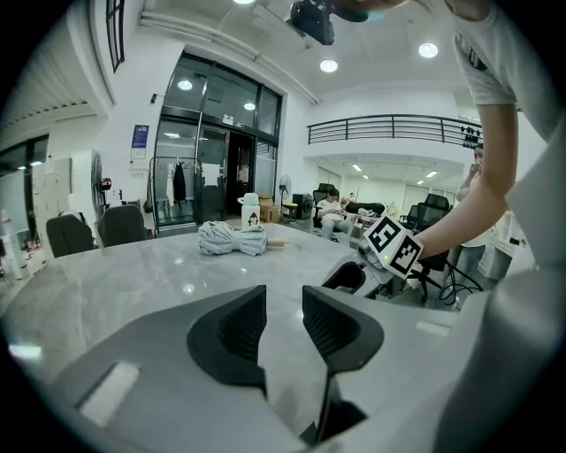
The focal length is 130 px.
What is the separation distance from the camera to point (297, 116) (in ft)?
13.22

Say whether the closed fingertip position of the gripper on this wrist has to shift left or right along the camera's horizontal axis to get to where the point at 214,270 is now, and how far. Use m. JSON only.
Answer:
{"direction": "left", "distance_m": 0.189}

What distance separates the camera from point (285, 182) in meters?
4.07

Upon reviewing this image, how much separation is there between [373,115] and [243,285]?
5133mm

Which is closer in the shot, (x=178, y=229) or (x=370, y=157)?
(x=178, y=229)

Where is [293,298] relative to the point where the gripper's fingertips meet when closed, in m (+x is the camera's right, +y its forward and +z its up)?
(0.008, 0.137, -0.101)

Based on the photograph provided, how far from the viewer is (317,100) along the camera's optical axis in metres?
3.92

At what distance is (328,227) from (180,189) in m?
2.66

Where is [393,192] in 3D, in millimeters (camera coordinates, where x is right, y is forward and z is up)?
(5297, 5350, 1455)

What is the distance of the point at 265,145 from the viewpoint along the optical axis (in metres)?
3.91

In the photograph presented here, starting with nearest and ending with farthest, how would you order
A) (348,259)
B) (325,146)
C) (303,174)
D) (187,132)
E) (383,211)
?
(348,259) → (383,211) → (187,132) → (325,146) → (303,174)

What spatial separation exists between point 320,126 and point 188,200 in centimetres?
490.6

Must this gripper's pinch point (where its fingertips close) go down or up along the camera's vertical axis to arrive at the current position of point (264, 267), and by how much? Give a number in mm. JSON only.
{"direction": "down", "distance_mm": 69}

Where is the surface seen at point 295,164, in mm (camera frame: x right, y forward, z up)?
(384, 4523, 2080)

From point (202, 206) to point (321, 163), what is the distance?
5031mm

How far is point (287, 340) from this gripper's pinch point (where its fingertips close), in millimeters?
131

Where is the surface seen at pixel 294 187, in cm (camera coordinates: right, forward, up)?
(36.1, 475.7, 128.6)

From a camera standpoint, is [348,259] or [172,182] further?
[172,182]

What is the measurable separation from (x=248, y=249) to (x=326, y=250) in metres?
0.28

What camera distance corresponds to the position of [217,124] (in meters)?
2.58

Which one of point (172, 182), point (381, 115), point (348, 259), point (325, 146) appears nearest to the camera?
point (348, 259)

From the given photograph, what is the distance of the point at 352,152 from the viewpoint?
3628mm

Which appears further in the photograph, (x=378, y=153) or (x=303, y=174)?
(x=303, y=174)

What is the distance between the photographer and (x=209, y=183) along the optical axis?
291.9cm

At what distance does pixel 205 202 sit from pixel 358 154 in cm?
459.7

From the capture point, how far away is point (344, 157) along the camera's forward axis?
434.4 cm

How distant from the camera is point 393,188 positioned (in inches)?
214.39
